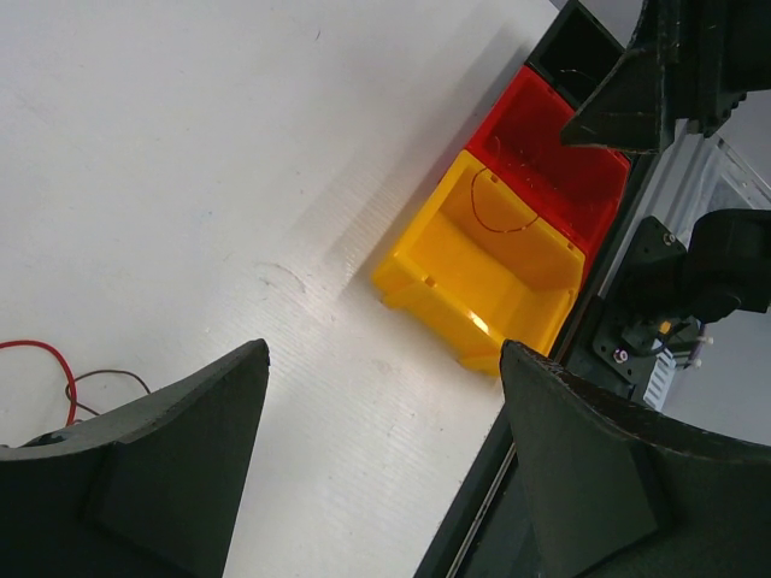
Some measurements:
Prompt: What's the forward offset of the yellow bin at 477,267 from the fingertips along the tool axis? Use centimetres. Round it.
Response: Still 22 cm.

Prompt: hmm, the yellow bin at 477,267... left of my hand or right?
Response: right

